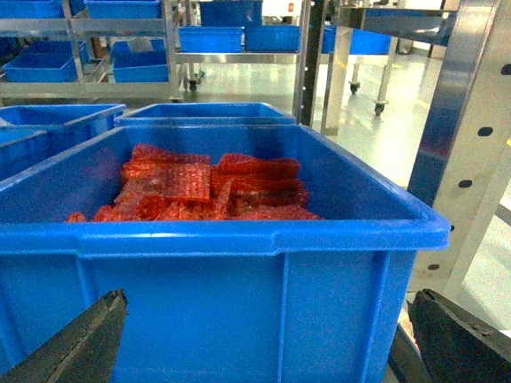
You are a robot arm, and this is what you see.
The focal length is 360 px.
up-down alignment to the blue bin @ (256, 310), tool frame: down 0.11 m
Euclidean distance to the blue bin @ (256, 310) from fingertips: 0.15 m
